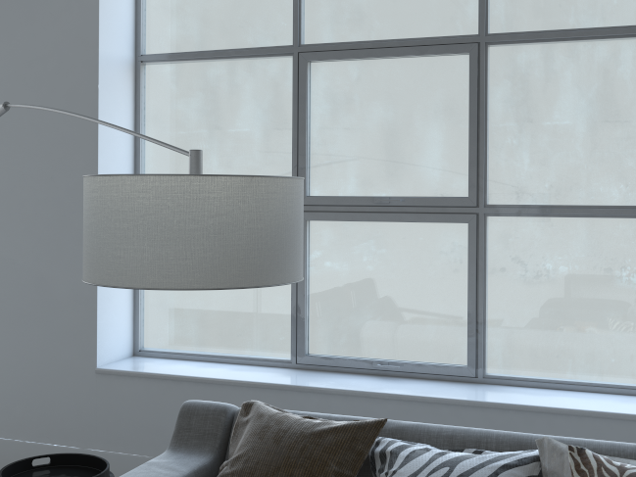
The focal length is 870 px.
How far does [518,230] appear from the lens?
19727 millimetres

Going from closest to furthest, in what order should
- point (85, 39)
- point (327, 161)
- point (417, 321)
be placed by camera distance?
1. point (85, 39)
2. point (327, 161)
3. point (417, 321)

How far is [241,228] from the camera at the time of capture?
1546mm

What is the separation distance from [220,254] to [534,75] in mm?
19268

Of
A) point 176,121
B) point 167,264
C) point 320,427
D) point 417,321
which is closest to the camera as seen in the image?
point 167,264

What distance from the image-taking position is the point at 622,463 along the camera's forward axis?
2.39m

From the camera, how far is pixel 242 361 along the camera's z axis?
14.3ft

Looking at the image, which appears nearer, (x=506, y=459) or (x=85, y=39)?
(x=506, y=459)

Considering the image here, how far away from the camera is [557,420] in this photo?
3.52 m

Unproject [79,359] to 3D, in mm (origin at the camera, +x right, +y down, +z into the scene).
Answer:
(-1168, 594, 4309)

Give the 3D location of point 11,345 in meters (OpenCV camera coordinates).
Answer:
(-1.55, 0.54, 4.45)

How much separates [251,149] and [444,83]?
5.15 metres

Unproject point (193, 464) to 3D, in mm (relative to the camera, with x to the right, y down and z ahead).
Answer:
(-415, 753, 2941)

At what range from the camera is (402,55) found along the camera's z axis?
400 cm

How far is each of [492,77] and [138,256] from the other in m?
18.7

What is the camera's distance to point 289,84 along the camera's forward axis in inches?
680

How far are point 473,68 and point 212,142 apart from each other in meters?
12.2

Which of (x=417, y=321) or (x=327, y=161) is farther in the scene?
(x=417, y=321)

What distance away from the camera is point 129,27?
4.45 metres

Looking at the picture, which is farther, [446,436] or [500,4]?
[500,4]

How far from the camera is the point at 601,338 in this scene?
20.1 metres

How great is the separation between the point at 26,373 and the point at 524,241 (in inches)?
652

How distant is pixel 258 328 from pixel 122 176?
597 inches
